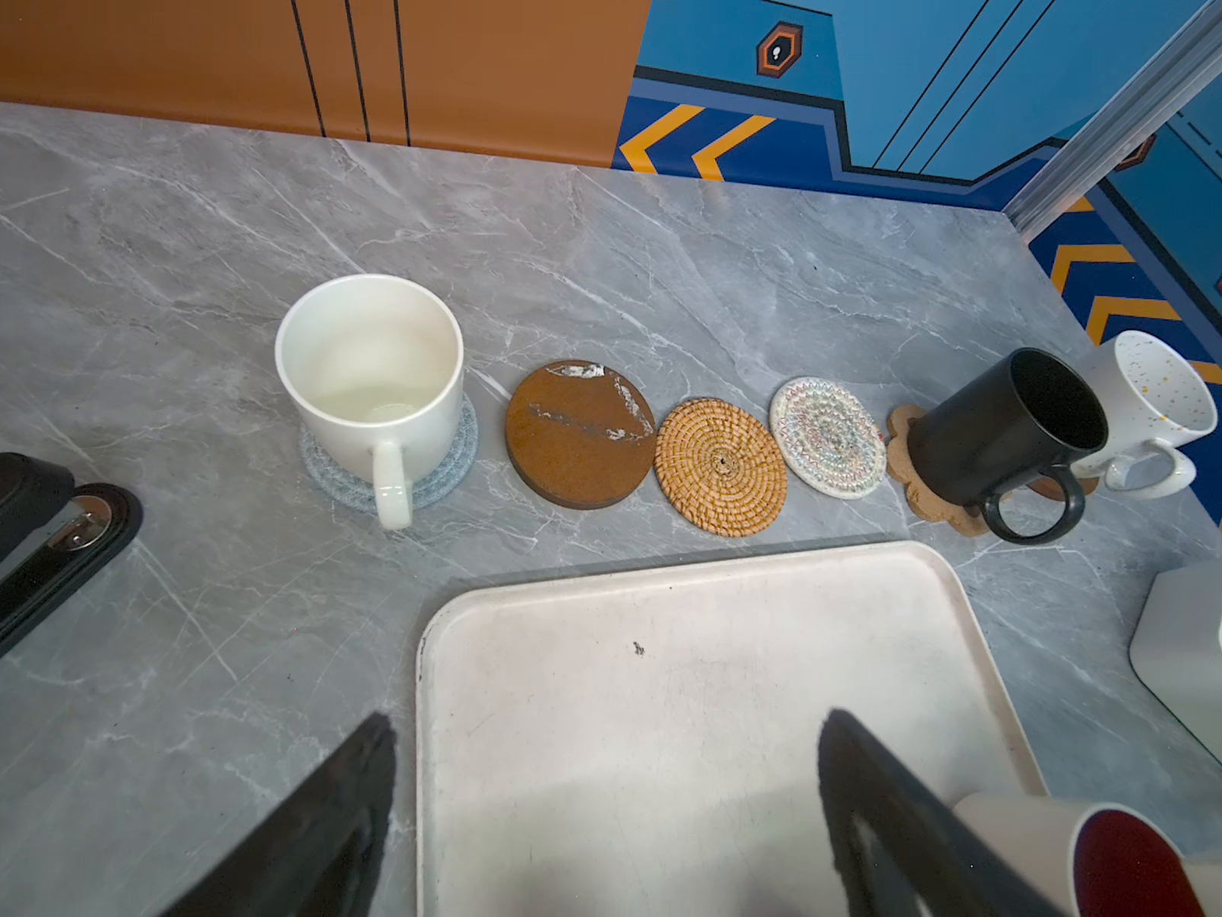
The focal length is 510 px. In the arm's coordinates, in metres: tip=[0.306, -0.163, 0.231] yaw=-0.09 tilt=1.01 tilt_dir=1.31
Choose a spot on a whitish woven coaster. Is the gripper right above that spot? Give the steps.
Whitish woven coaster: pixel (830, 435)
Where the gripper would land: (502, 760)
Offset right in the image ~ 0.248 m
Offset up in the image ~ 0.216 m
Image right, in the arm's axes = (cos(yaw), sin(yaw)) = (cos(-0.09), sin(-0.09)) = (0.996, -0.090)
Image up, in the arm's axes = (-sin(yaw), cos(yaw)) = (0.090, 0.996)
Move = offset right * image right + offset up * image up = 0.248 * (0.996, -0.090) + 0.216 * (0.090, 0.996) = (0.266, 0.193) m
Target = tip + move = (0.306, -0.163) + (0.266, 0.193) = (0.572, 0.030) m
Length of the move = sqrt(0.266**2 + 0.193**2) = 0.329 m
Lined up (within 0.02 m)? 0.329 >= 0.02, so no
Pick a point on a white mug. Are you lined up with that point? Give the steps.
White mug: pixel (370, 371)
Where the gripper would land: (502, 760)
Offset right in the image ~ -0.097 m
Offset up in the image ~ 0.188 m
Image right, in the arm's axes = (cos(yaw), sin(yaw)) = (cos(-0.09), sin(-0.09)) = (0.996, -0.090)
Image up, in the arm's axes = (-sin(yaw), cos(yaw)) = (0.090, 0.996)
Move = offset right * image right + offset up * image up = -0.097 * (0.996, -0.090) + 0.188 * (0.090, 0.996) = (-0.080, 0.196) m
Target = tip + move = (0.306, -0.163) + (-0.080, 0.196) = (0.226, 0.033) m
Length of the move = sqrt((-0.080)**2 + 0.196**2) = 0.212 m
Lined up (within 0.02 m)? 0.212 >= 0.02, so no
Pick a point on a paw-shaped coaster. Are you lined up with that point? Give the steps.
Paw-shaped coaster: pixel (928, 496)
Where the gripper would land: (502, 760)
Offset right in the image ~ 0.330 m
Offset up in the image ~ 0.173 m
Image right, in the arm's axes = (cos(yaw), sin(yaw)) = (cos(-0.09), sin(-0.09)) = (0.996, -0.090)
Image up, in the arm's axes = (-sin(yaw), cos(yaw)) = (0.090, 0.996)
Move = offset right * image right + offset up * image up = 0.330 * (0.996, -0.090) + 0.173 * (0.090, 0.996) = (0.344, 0.143) m
Target = tip + move = (0.306, -0.163) + (0.344, 0.143) = (0.650, -0.020) m
Length of the move = sqrt(0.344**2 + 0.143**2) = 0.373 m
Lined up (within 0.02 m)? 0.373 >= 0.02, so no
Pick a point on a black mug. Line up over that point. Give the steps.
Black mug: pixel (1007, 432)
Where the gripper would land: (502, 760)
Offset right in the image ~ 0.325 m
Offset up in the image ~ 0.182 m
Image right, in the arm's axes = (cos(yaw), sin(yaw)) = (cos(-0.09), sin(-0.09)) = (0.996, -0.090)
Image up, in the arm's axes = (-sin(yaw), cos(yaw)) = (0.090, 0.996)
Move = offset right * image right + offset up * image up = 0.325 * (0.996, -0.090) + 0.182 * (0.090, 0.996) = (0.340, 0.152) m
Target = tip + move = (0.306, -0.163) + (0.340, 0.152) = (0.646, -0.011) m
Length of the move = sqrt(0.340**2 + 0.152**2) = 0.372 m
Already lined up (within 0.02 m)? 0.372 >= 0.02, so no
